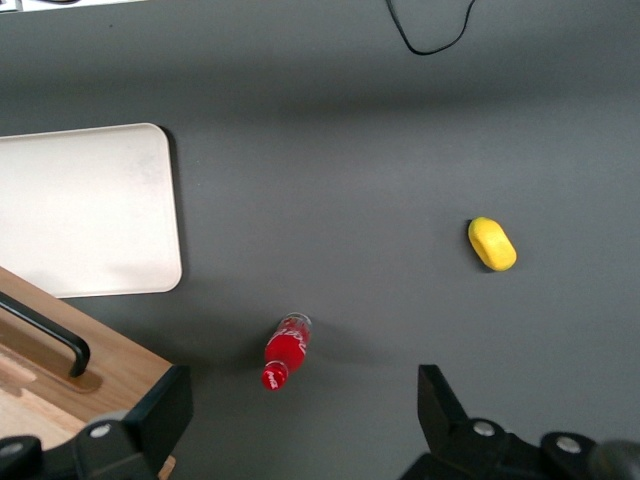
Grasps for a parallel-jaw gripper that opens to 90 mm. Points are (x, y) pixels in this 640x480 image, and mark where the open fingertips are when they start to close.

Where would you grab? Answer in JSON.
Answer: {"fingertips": [[258, 361], [296, 377]]}

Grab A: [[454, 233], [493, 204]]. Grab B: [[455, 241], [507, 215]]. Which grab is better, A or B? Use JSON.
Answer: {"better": "B", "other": "slips"}

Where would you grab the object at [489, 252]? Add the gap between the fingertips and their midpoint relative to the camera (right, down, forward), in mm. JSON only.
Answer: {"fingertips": [[464, 258], [509, 223]], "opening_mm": 83, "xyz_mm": [242, 1, 573]}

